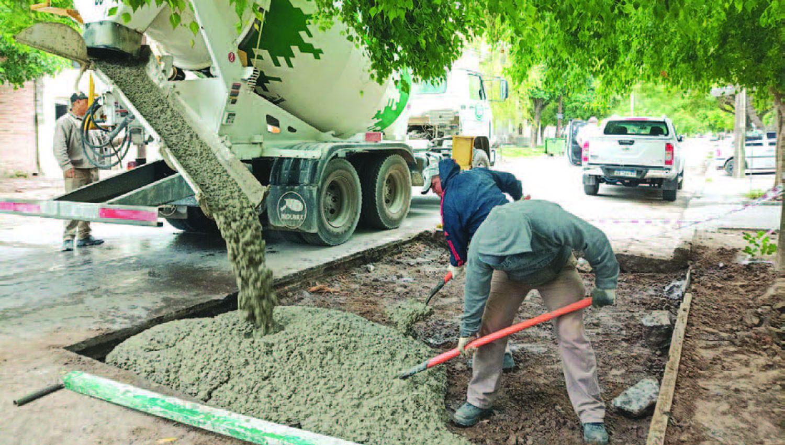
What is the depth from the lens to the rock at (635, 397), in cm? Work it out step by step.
Edge pixels: (614, 409), (658, 382)
Physical span across the view: about 30.2 cm
Span in pixels = sqrt((658 - 614)^2 + (409 - 382)^2) = 52 px
Focal length: about 600 px
Distance = focal length * physical span / span in pixels = 600 * 30.2 / 52 = 348.5 cm
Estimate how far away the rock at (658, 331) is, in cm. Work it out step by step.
Edge pixels: (656, 310), (656, 347)
Physical span across the view: about 29.3 cm
Span in pixels = 347 - 310 = 37 px
Distance = focal length * physical span / span in pixels = 600 * 29.3 / 37 = 475.1 cm
